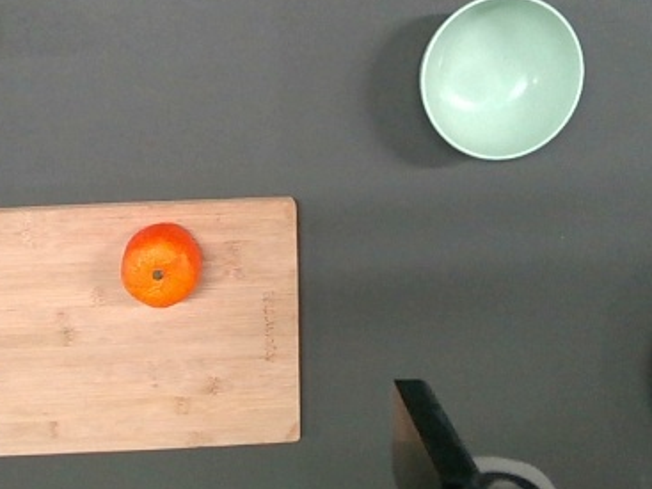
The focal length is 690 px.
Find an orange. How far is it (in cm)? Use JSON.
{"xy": [162, 264], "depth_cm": 56.6}
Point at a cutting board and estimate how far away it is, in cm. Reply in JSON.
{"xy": [86, 370], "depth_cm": 64.1}
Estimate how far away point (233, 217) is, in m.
0.616
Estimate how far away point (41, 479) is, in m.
0.672
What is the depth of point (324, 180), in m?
0.627
